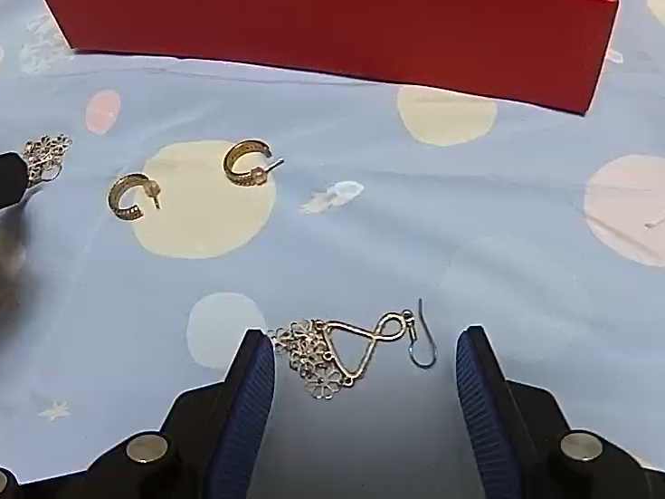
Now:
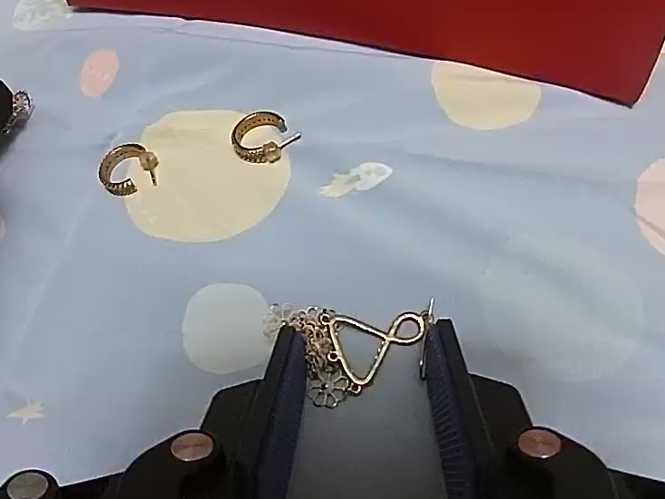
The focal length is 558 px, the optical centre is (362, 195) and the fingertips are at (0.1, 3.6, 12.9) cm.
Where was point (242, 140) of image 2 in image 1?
[232, 166]
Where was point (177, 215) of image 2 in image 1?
[179, 235]
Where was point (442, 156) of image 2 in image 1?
[408, 172]
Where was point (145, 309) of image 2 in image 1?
[153, 316]
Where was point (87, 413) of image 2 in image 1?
[105, 408]
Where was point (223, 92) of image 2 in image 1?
[214, 125]
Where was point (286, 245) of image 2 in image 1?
[274, 258]
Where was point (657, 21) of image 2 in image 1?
[599, 39]
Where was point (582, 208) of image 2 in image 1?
[534, 211]
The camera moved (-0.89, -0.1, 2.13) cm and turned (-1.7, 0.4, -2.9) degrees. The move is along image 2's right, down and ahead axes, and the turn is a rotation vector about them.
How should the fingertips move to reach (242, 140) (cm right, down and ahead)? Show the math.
In image 1: (232, 166)
Lens distortion: too large to triangulate
Estimated depth: about 16.3 cm
Right of the camera = (x - centre x) * depth / focal length = (242 - 362) * 16.3 / 558 = -3.5 cm
Down from the camera = (y - centre y) * depth / focal length = (140 - 195) * 16.3 / 558 = -1.6 cm
From the fingertips = (right, down, depth) - fingertips = (-3.5, -1.6, 16.3) - (0.1, 3.6, 12.9) = (-3.6, -5.2, 3.4) cm
Between the fingers? no
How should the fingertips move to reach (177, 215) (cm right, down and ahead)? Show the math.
In image 1: (179, 235)
Lens distortion: small
Without the rotation = (179, 235) rotated by (1.7, -0.4, 2.9) degrees = (174, 209)
Parallax in y = 209 - 215 = -6 px, too small to triangulate
Estimated depth: about 15.0 cm
Right of the camera: about -5.2 cm
Down from the camera: about 0.6 cm
From the fingertips = (right, down, depth) - fingertips = (-5.2, 0.6, 15.0) - (0.1, 3.6, 12.9) = (-5.3, -3.0, 2.1) cm
Between the fingers? no
